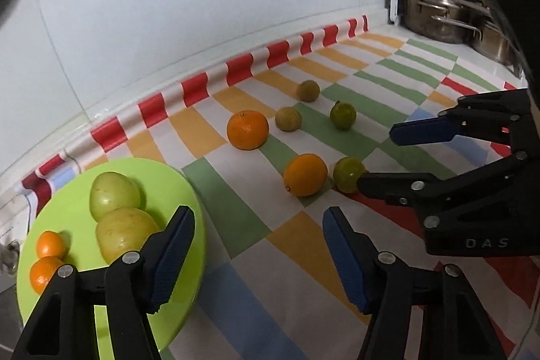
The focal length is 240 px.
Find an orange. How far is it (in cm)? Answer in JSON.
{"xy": [246, 129], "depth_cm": 23.1}
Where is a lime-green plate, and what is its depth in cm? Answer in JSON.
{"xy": [66, 215], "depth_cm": 19.6}
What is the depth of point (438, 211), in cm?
9.0
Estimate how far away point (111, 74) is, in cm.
26.3
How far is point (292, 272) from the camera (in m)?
0.15
